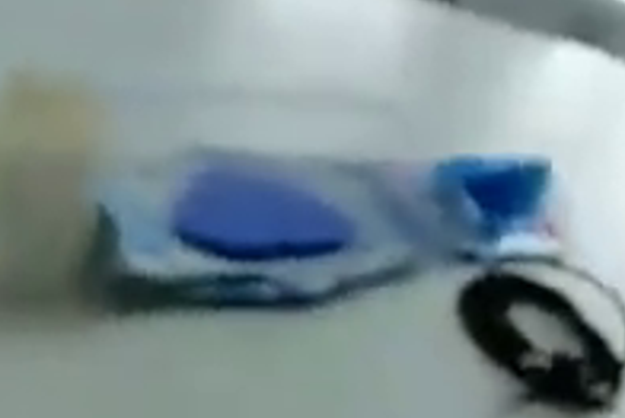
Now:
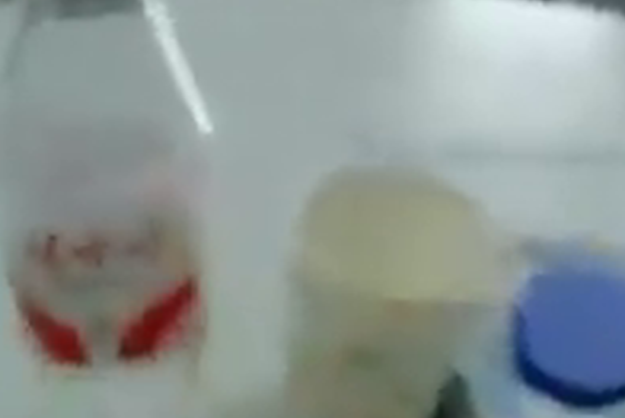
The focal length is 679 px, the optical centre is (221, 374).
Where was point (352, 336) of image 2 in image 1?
[8, 177]
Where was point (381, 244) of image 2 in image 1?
[36, 115]
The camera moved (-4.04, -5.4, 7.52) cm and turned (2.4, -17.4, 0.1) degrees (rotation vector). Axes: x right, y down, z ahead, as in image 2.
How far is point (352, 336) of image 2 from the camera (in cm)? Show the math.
In image 1: (8, 177)
Lens distortion: too large to triangulate
Depth by eye ≈ 18.4 cm
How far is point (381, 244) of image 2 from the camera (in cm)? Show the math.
In image 1: (36, 115)
Lens distortion: too large to triangulate
Depth by eye ≈ 18.7 cm
